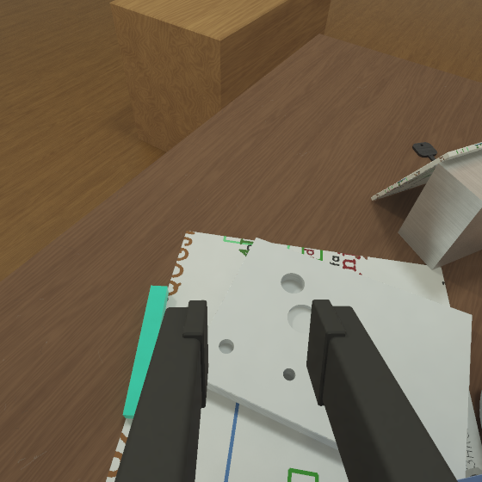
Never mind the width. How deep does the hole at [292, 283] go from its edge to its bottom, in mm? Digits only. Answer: 11
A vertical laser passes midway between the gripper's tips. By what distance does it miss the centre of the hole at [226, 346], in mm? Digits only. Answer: 62
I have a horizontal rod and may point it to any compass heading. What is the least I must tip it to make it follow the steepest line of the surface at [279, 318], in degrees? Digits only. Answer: 0
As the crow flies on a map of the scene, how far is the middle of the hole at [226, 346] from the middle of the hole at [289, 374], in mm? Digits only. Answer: 51
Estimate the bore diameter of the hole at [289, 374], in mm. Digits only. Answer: 9
